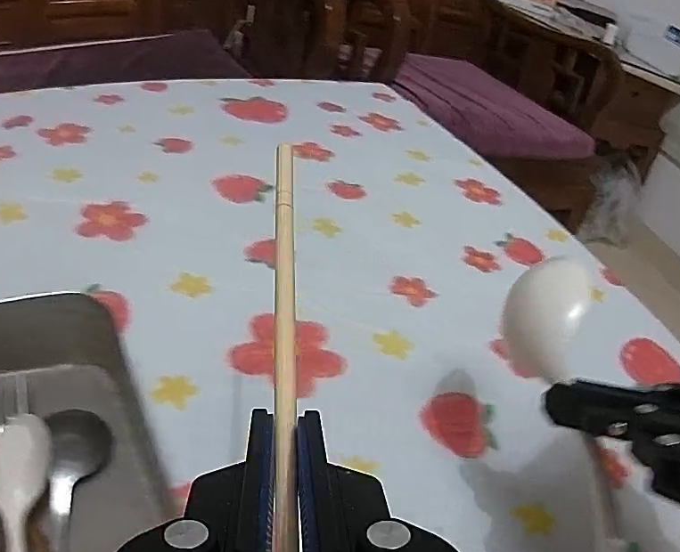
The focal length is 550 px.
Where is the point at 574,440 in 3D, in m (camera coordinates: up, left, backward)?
(-0.109, -0.160, -0.335)

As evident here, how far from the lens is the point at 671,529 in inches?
11.33

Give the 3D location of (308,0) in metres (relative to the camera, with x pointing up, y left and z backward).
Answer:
(0.464, 0.044, -0.840)

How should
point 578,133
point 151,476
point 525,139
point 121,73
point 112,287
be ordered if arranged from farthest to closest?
point 578,133 > point 525,139 > point 121,73 > point 112,287 > point 151,476

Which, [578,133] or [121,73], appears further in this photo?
[578,133]

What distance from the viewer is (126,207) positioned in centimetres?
42.1

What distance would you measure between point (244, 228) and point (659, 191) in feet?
5.733

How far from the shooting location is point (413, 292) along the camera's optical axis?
41.8 centimetres

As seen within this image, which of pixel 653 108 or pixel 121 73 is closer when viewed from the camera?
pixel 121 73

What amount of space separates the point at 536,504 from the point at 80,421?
0.260 meters

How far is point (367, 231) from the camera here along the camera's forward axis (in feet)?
1.541

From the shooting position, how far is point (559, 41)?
1.300 m

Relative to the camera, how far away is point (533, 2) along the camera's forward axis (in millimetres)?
1596

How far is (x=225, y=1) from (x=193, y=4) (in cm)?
8.2

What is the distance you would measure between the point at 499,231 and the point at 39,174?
0.440 meters

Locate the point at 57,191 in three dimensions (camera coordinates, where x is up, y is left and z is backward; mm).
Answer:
(74, 238, -418)

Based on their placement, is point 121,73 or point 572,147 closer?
point 121,73

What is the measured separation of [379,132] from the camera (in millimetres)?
659

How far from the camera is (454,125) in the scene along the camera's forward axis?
100.9 centimetres

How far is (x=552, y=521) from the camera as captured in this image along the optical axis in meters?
0.281

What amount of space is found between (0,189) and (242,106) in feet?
1.031

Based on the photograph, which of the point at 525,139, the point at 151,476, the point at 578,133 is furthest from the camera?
the point at 578,133

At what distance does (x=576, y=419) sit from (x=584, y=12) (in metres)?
1.871
